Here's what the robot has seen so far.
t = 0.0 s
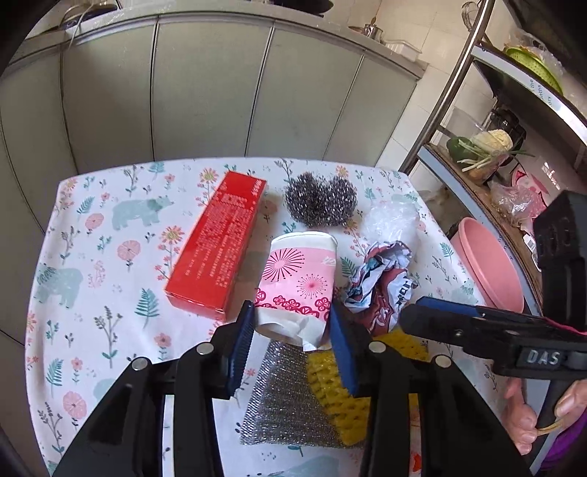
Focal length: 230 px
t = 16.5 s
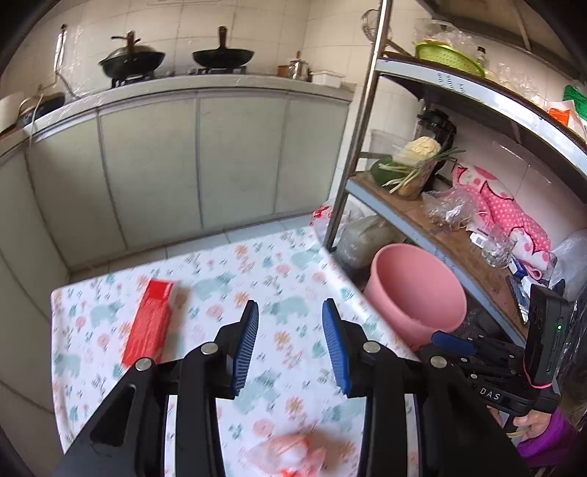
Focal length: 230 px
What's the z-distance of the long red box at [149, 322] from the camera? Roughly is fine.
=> 23 cm
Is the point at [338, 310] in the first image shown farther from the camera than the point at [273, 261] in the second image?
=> no
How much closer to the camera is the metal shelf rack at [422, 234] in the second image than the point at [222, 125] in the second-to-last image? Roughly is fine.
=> 28 cm
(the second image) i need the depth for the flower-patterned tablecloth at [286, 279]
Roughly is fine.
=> 36 cm
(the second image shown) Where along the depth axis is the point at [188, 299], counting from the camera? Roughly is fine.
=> 30 cm
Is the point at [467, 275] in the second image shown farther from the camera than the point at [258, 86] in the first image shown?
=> no
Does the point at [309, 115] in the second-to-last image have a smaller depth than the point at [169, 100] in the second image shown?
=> no
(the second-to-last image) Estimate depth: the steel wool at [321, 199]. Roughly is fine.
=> 21 cm
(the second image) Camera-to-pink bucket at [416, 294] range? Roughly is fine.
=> 50 cm
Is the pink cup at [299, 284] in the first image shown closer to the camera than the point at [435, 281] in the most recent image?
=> yes
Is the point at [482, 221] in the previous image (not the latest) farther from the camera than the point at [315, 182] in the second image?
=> no
